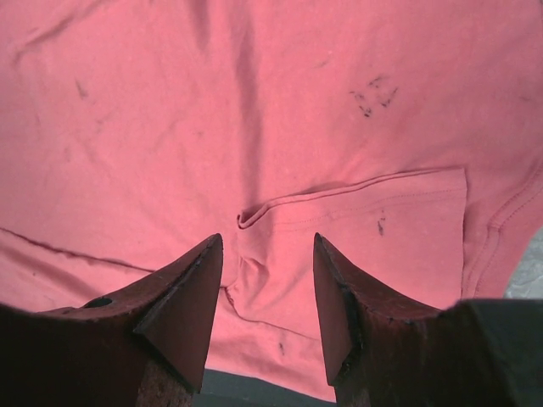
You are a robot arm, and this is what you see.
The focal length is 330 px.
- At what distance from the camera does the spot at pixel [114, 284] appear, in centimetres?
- 34.7 cm
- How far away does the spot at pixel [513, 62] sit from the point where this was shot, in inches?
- 7.7 in
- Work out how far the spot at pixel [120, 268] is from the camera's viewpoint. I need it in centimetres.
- 33.6 cm
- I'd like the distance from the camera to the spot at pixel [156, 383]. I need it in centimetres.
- 7.4 cm
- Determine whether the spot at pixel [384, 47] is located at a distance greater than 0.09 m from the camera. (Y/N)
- Y
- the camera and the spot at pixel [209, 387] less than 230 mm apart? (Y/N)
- N
